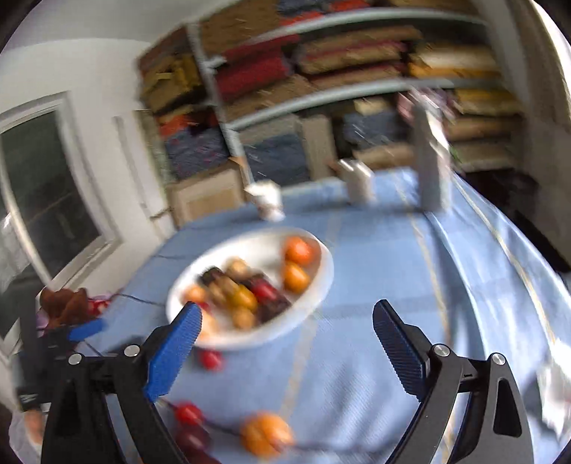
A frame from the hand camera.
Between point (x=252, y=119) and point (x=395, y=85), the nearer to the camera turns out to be point (x=395, y=85).
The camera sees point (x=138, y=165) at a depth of 135 cm.
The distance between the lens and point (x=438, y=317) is 20 cm.
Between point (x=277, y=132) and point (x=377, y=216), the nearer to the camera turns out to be point (x=377, y=216).
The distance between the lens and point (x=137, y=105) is 132 cm.
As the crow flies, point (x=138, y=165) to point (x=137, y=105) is 52 cm.
